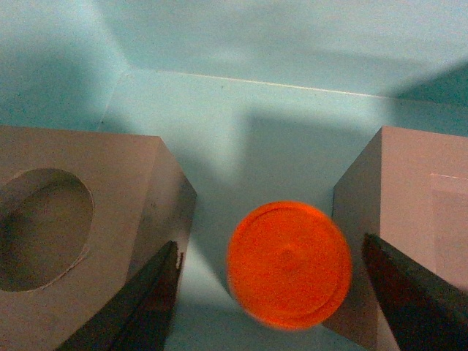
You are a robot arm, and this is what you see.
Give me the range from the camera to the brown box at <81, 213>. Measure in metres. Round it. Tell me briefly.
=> Approximately 0.13m.
